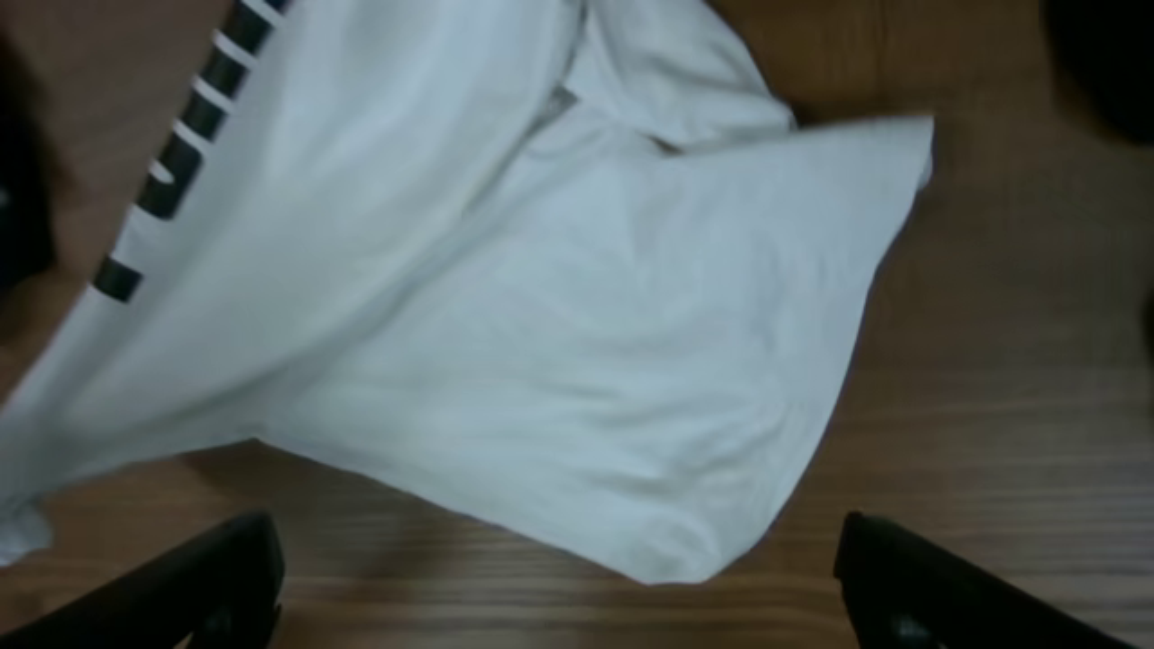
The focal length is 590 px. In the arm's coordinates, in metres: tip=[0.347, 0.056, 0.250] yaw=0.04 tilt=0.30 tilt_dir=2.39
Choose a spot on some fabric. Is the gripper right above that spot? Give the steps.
Fabric: pixel (494, 285)
Spot straight below the gripper: (669, 289)
Error right in the image ≈ -0.110 m
Error up in the image ≈ -0.003 m
Image right, in the arm's axes = (cos(yaw), sin(yaw)) = (cos(0.04), sin(0.04)) = (0.999, 0.040)
Image up, in the arm's axes = (-sin(yaw), cos(yaw)) = (-0.040, 0.999)
Move = error right * image right + error up * image up = -0.110 * (0.999, 0.040) + (-0.003) * (-0.040, 0.999) = (-0.110, -0.007) m
Goal = tip + move = (0.347, 0.056) + (-0.110, -0.007) = (0.237, 0.049) m
Distance to move = sqrt((-0.110)^2 + (-0.007)^2) = 0.110 m
Lined up (within 0.02 m)? 0.110 >= 0.02, so no
